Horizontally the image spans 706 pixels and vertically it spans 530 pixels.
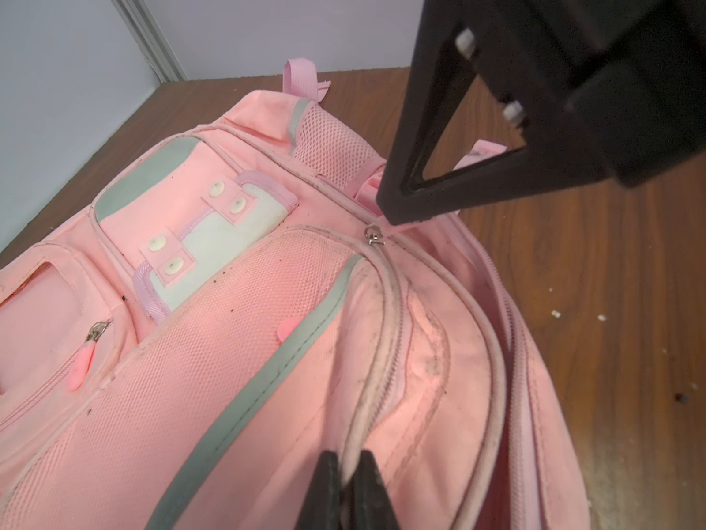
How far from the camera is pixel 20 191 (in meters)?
0.368

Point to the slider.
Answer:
(372,232)

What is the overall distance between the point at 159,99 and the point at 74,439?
485 mm

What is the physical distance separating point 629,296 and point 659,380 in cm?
4.6

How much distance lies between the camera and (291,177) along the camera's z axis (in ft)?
0.788

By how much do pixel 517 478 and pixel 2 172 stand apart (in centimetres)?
58.2

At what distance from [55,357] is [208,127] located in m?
0.222

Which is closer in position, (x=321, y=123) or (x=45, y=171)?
(x=321, y=123)

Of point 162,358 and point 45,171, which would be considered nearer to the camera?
point 162,358

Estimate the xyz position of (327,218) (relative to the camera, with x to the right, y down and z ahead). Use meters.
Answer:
(-0.019, -0.030, 0.210)

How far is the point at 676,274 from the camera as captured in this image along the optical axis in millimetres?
190

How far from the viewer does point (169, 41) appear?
0.489 metres

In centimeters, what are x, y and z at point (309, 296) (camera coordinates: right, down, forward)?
(-2.5, 1.7, 16.5)

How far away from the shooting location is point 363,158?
0.232 metres

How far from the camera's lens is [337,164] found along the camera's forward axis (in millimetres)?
235

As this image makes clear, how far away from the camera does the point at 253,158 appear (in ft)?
0.852

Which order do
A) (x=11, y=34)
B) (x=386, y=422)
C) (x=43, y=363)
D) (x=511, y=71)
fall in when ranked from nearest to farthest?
1. (x=511, y=71)
2. (x=386, y=422)
3. (x=43, y=363)
4. (x=11, y=34)

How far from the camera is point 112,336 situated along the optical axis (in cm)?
20.0
